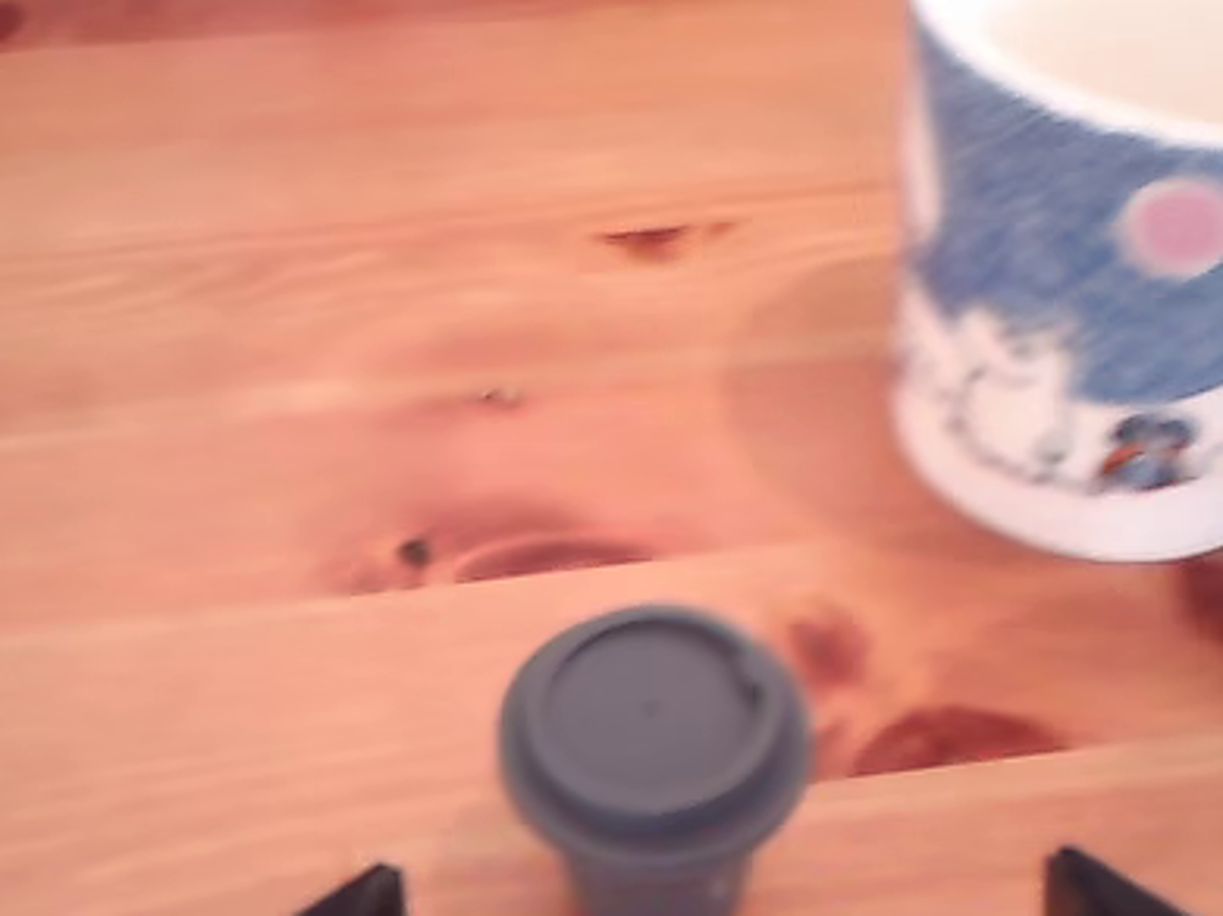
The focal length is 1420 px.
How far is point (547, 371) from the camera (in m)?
0.261
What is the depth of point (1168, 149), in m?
0.176
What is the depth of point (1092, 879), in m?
0.122
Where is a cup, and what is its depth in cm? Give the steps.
Position in the image: (656, 738)
Opposite edges: (549, 841), (798, 690)
Size in the image = √((798 - 549)² + (841 - 690)²) = 291 px
Actual size ≈ 3.3 cm
Distance = focal length · actual size / size in the image = 1420 · 3.3 / 291 = 16.1 cm
